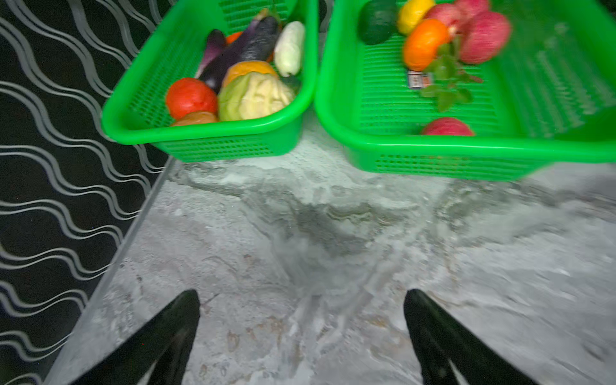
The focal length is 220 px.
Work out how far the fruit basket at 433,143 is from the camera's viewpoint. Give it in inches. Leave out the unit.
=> 6.6
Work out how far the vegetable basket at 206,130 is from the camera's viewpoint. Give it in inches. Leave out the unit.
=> 8.7
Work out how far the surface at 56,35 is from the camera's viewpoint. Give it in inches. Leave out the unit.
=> 9.6
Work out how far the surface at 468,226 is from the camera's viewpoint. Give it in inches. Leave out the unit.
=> 8.9
